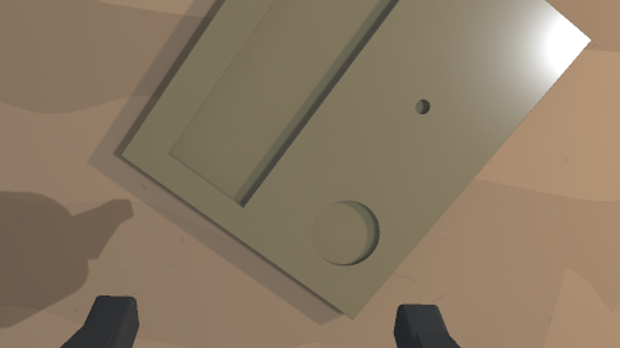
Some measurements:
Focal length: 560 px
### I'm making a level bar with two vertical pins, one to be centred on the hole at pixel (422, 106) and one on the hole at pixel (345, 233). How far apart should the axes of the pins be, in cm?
7.0

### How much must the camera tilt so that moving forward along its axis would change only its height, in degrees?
11

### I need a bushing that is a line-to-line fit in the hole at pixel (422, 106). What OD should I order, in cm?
0.7

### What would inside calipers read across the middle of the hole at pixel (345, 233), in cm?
3.4

